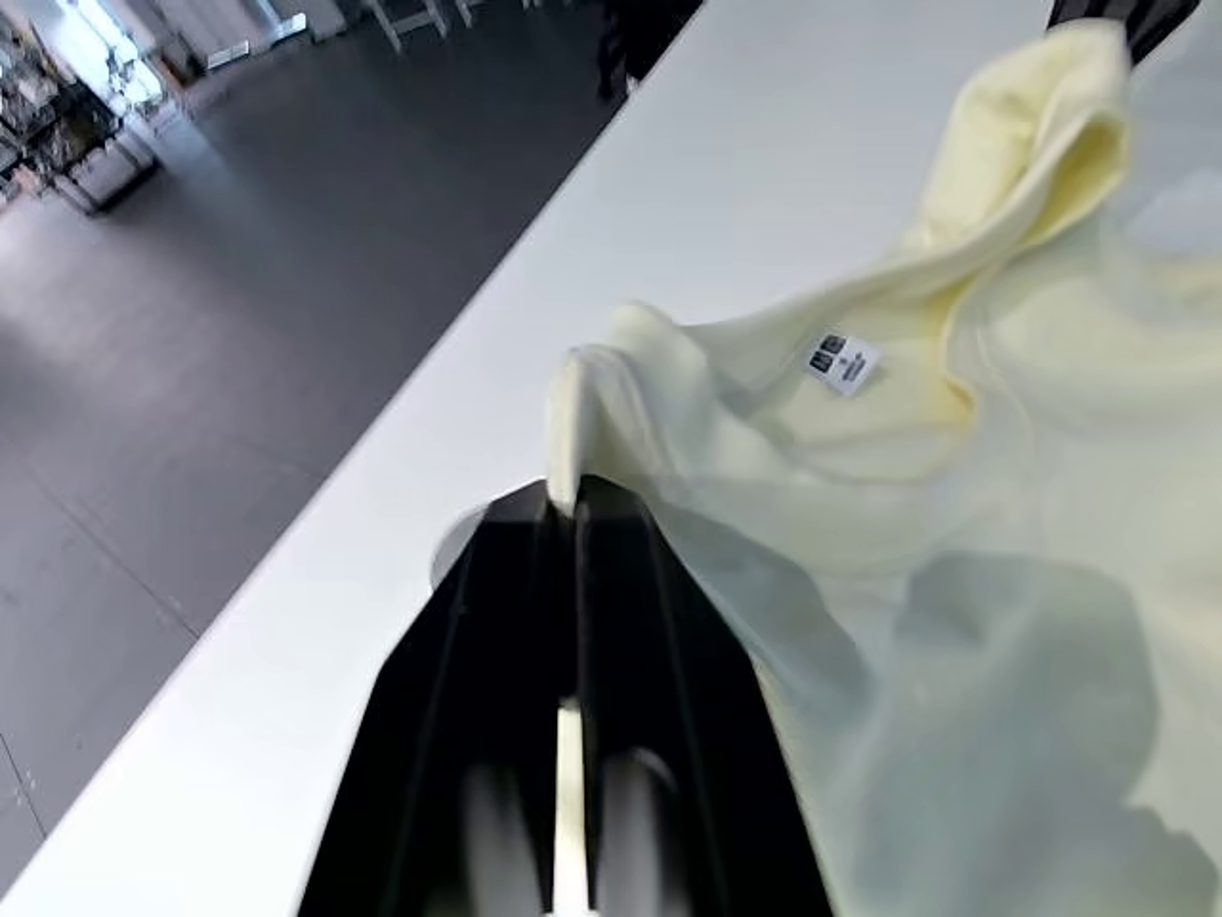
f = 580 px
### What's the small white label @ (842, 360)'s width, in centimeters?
roughly 2.1 cm

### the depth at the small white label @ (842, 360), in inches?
roughly 7.8 in

